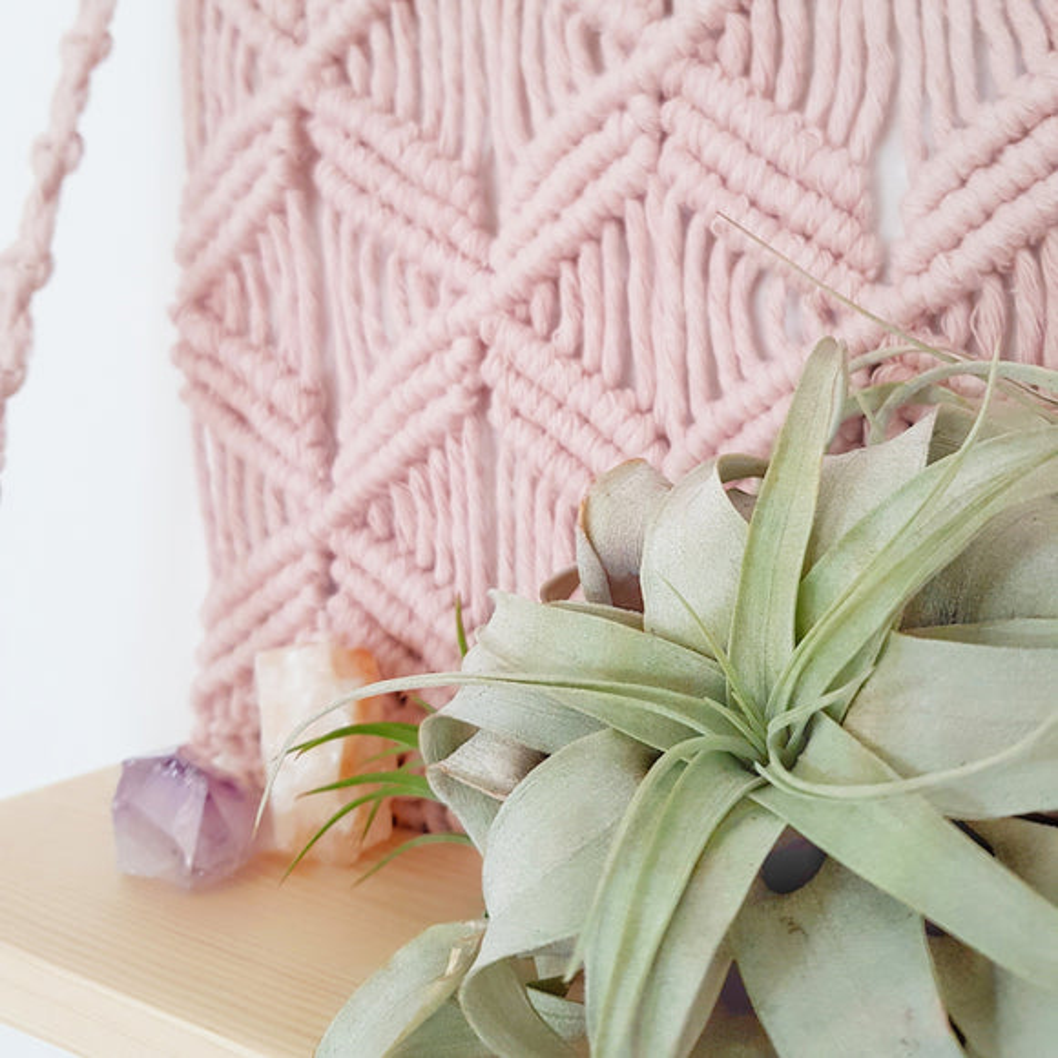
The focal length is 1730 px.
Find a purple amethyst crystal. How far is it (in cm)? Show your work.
Pixel: (181, 819)
Endpoints: (114, 796), (252, 845)
Span in pixels = √((252 − 114)² + (845 − 796)²) = 146 px
Real span ≈ 4.2 cm
Distance = focal length × real span / span in pixels = 1730 × 4.2 / 146 = 49.8 cm
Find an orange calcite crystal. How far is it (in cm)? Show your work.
Pixel: (329, 761)
Endpoints: (309, 644), (332, 861)
Span in pixels = √((332 − 309)² + (861 − 644)²) = 218 px
Real span ≈ 6.3 cm
Distance = focal length × real span / span in pixels = 1730 × 6.3 / 218 = 50.0 cm
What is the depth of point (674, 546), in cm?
37.2
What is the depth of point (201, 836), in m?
0.49
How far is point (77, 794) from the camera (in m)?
0.57
